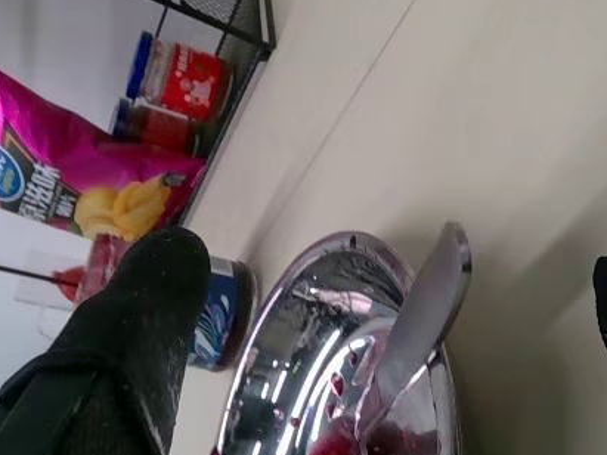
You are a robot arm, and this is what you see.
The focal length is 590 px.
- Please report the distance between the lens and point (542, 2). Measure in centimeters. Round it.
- Roughly 15 cm from the viewpoint.
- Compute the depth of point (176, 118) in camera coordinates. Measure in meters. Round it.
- Its depth is about 0.58 m.
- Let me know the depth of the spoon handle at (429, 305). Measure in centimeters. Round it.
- Maybe 11 cm.
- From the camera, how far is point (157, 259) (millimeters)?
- 89 mm, roughly.
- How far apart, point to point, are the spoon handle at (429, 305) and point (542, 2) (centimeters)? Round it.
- About 9 cm.
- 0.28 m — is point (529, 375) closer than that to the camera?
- yes
